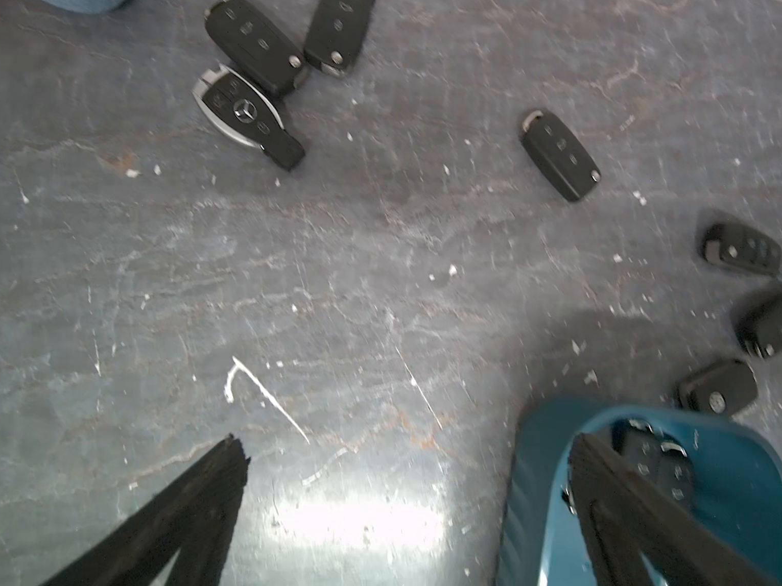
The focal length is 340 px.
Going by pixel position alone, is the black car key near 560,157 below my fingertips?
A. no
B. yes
A
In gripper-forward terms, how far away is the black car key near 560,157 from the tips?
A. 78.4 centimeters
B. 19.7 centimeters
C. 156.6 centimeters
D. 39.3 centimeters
B
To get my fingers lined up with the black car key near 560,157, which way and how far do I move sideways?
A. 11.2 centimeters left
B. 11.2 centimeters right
B
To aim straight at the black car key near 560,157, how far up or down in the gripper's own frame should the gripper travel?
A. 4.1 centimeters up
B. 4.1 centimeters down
A
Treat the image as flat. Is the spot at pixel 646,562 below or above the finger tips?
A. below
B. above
A
